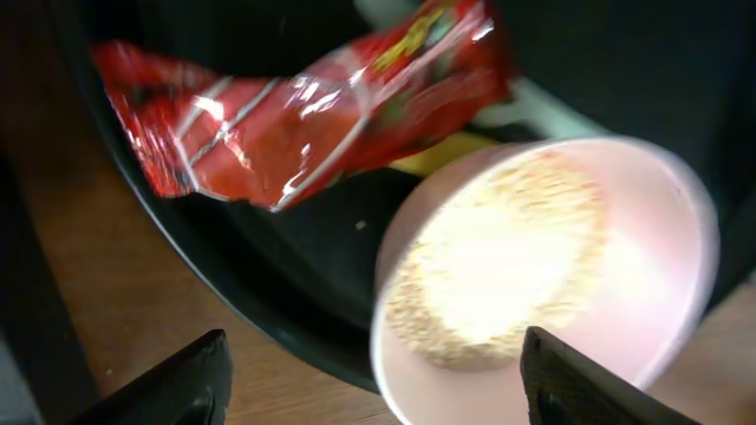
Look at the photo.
Can you tell me the distance from the gripper's fingers to the small bowl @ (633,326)? Measure in mm. No need to be exact. Format: JSON
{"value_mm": 120}

Determine the axial distance between the fingertips and the rice. Measure in mm. No need to be exact. Format: JSON
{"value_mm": 62}

lateral offset of the rice from the gripper fingers? Measure in mm. No need to be exact. Format: JSON Count right as positive.
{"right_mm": 49}

